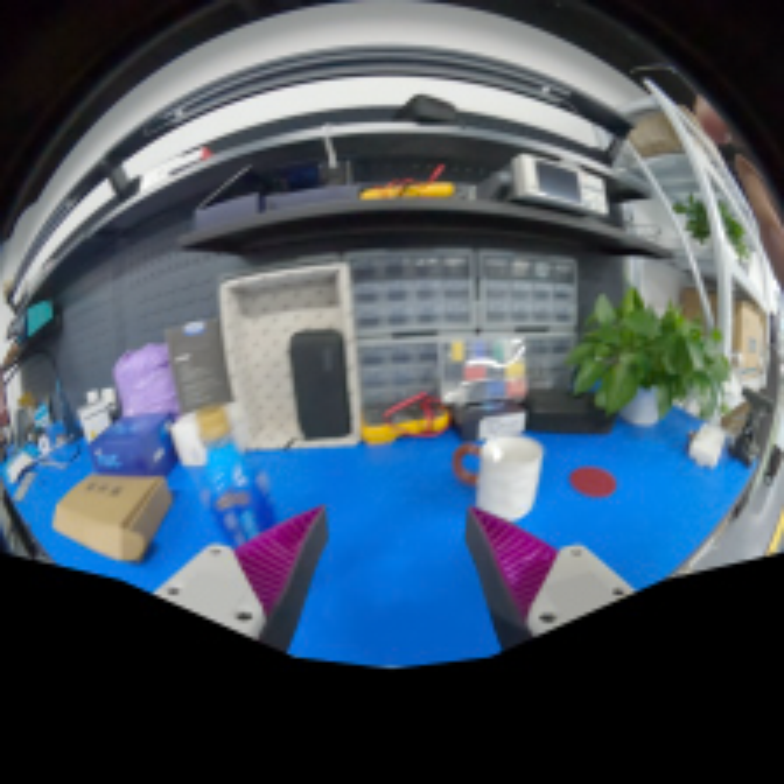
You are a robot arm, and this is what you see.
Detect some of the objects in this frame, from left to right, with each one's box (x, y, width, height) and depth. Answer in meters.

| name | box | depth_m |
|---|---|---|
| purple plastic bag | [116, 343, 62, 73] | 0.541 |
| blue plastic bottle | [196, 406, 77, 140] | 0.222 |
| black rectangular case | [290, 329, 60, 112] | 0.555 |
| clear plastic drawer cabinet | [346, 248, 130, 88] | 0.619 |
| yellow multimeter | [360, 392, 92, 52] | 0.629 |
| white mug | [452, 438, 90, 84] | 0.338 |
| clear plastic drawer cabinet | [480, 252, 98, 77] | 0.635 |
| black rectangular case | [525, 388, 91, 46] | 0.573 |
| red round coaster | [570, 469, 46, 28] | 0.414 |

